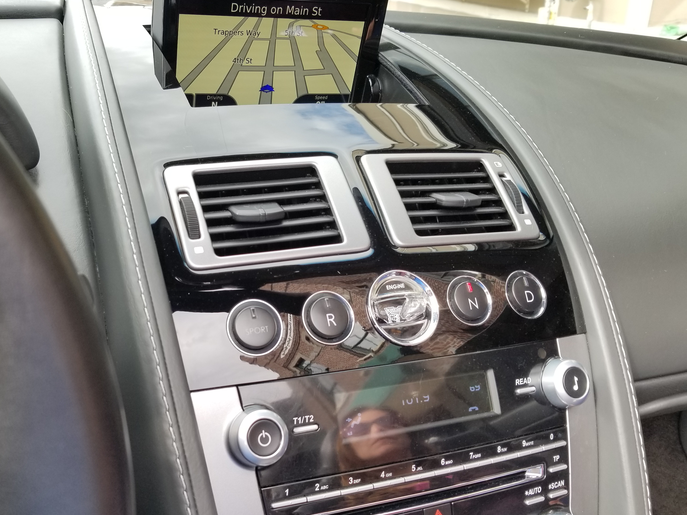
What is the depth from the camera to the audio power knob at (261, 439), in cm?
33.0
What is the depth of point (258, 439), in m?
0.324
